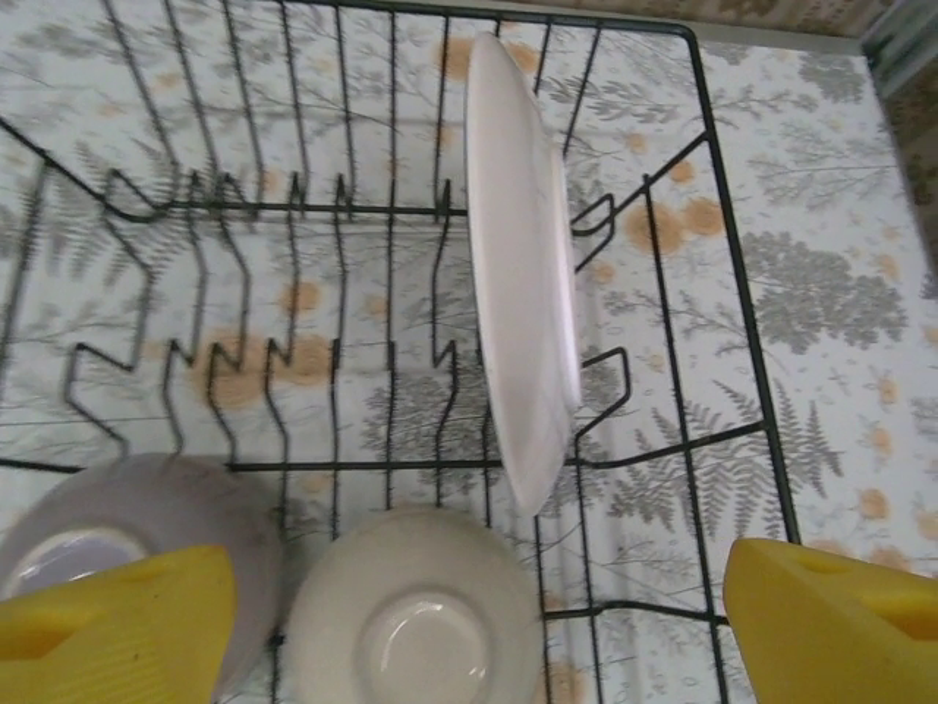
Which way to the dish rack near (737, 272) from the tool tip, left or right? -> Right.
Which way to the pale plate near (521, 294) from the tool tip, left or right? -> Right.
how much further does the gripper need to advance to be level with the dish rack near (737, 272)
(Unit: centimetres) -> Approximately 17.0 centimetres.
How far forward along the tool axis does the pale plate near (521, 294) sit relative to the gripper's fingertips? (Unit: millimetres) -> Approximately 99 millimetres.
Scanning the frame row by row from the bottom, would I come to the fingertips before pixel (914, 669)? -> No.
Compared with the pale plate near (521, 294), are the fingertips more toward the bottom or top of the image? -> Bottom.
